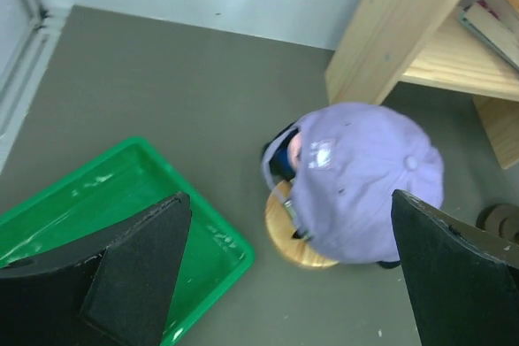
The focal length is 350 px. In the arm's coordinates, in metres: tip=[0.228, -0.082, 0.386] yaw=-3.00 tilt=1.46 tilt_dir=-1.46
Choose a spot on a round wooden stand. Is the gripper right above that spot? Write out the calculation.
Round wooden stand: at (295, 250)
Spot straight below the gripper: (214, 320)
Offset right in the image ≈ 0.104 m
Offset up in the image ≈ 0.095 m
Image right, in the arm's axes = (cos(yaw), sin(yaw)) = (cos(-3.00), sin(-3.00)) = (-0.990, -0.141)
Image up, in the arm's axes = (-sin(yaw), cos(yaw)) = (0.141, -0.990)
Move = offset right × image right + offset up × image up = 0.104 × (-0.990, -0.141) + 0.095 × (0.141, -0.990) = (-0.090, -0.109) m
Target = tip + move = (0.228, -0.082) + (-0.090, -0.109) = (0.138, -0.191) m
Distance to move = √((-0.090)² + (-0.109)²) = 0.141 m
Lined up (within 0.02 m)? 0.141 ≥ 0.02, so no
